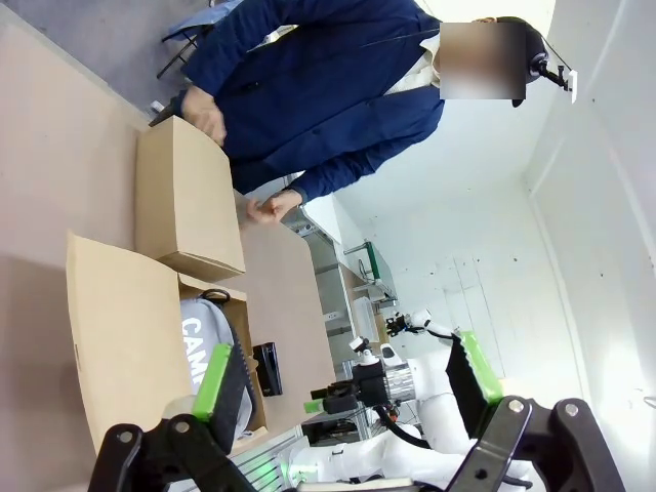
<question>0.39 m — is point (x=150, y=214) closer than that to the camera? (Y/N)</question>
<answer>N</answer>
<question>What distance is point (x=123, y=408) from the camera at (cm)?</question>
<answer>It's roughly 27.9 cm from the lens.</answer>
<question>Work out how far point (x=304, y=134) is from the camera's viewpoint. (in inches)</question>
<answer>33.5 in from the camera.</answer>
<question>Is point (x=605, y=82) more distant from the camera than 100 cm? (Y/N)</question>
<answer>Y</answer>
